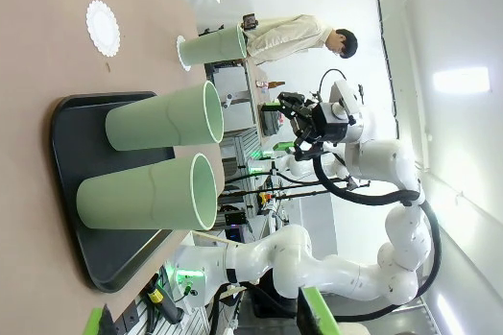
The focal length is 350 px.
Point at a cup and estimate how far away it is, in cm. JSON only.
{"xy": [184, 117], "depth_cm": 42.2}
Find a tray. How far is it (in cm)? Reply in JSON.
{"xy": [110, 254], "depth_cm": 46.0}
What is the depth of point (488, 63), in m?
2.23
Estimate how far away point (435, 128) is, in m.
3.39
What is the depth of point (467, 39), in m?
2.46
